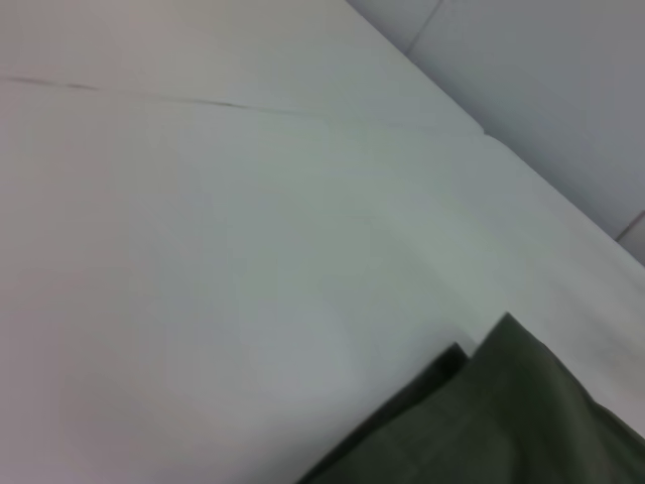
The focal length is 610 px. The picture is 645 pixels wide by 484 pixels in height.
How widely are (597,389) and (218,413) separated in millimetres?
289

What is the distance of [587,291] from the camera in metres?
0.54

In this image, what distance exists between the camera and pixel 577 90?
29.94 inches

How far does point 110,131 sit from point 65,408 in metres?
0.18

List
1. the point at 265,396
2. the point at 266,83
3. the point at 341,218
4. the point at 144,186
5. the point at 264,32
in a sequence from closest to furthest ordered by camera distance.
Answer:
the point at 265,396 → the point at 144,186 → the point at 341,218 → the point at 266,83 → the point at 264,32

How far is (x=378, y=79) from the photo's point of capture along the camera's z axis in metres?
0.71

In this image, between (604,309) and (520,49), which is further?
(520,49)

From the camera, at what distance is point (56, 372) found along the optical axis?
0.21m

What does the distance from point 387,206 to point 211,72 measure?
0.17 metres

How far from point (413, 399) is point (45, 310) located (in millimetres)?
167

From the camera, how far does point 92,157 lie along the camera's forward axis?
0.31 metres

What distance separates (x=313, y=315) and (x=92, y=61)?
0.22 meters

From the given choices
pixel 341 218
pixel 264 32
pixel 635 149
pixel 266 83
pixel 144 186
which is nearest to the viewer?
pixel 144 186

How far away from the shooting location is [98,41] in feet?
1.34

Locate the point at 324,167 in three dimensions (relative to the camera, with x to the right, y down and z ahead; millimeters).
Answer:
(6, -57, 448)

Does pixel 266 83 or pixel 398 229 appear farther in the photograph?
pixel 266 83

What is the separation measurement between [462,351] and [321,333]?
0.312 feet

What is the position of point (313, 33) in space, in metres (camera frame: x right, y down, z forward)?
(-0.002, -0.243, 0.705)

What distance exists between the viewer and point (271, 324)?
285 millimetres

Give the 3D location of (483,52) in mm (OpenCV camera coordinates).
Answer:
(224, -259, 827)

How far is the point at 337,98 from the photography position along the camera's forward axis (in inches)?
22.86

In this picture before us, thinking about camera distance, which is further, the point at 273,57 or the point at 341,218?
the point at 273,57

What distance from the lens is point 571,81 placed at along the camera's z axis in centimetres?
76.3
